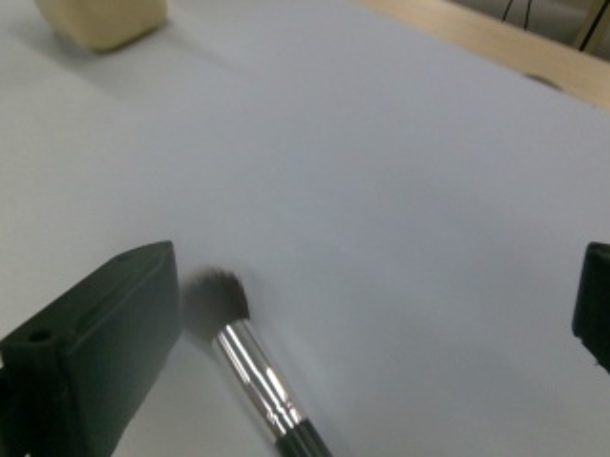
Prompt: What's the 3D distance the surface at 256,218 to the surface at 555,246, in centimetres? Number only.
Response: 17.0

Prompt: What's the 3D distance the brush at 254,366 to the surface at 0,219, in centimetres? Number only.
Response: 17.8

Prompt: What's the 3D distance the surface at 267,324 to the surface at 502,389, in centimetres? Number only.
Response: 11.3

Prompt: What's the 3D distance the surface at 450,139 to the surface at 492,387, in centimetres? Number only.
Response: 16.1

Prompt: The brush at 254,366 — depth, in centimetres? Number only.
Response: 18.8

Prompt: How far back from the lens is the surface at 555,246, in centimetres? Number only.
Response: 22.1

